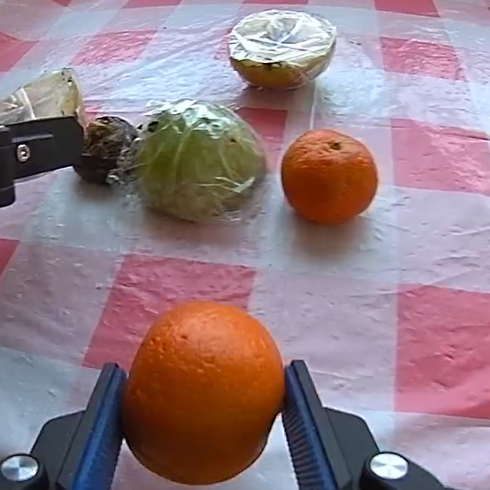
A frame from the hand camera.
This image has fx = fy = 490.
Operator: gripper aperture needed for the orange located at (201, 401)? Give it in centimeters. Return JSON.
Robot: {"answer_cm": 3.4}
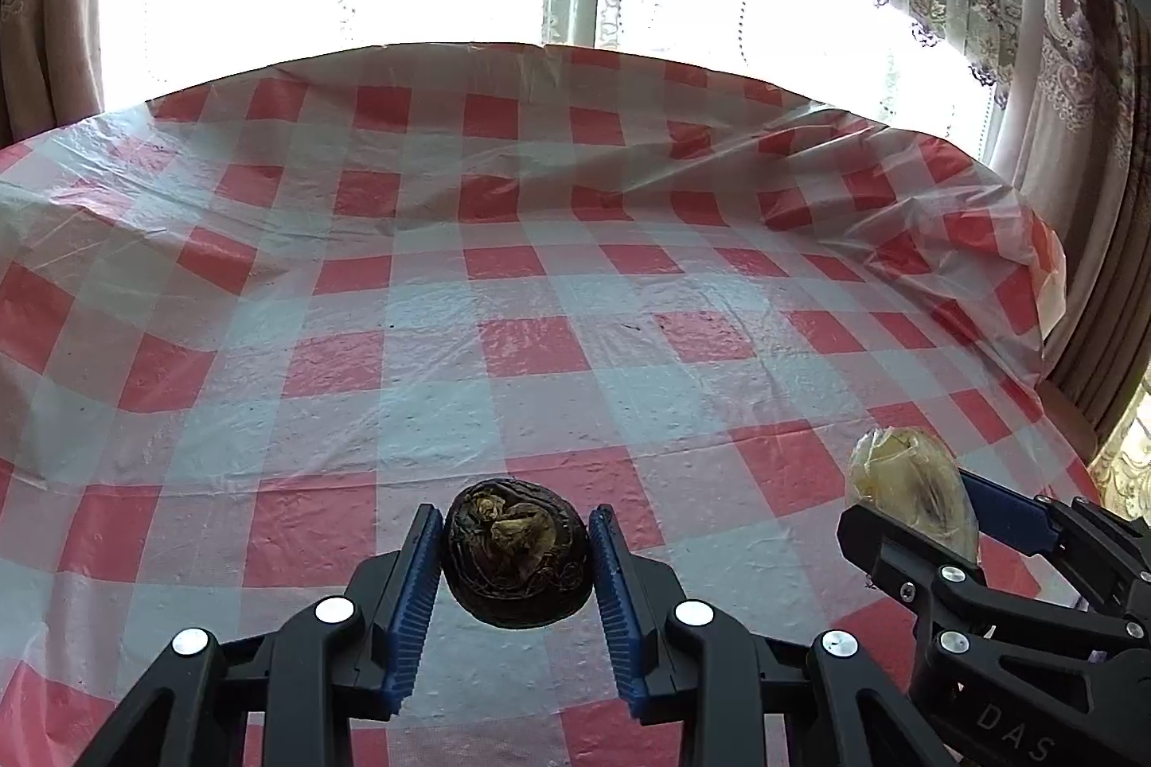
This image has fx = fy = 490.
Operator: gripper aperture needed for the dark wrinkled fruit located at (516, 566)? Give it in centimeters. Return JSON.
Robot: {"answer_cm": 3.3}
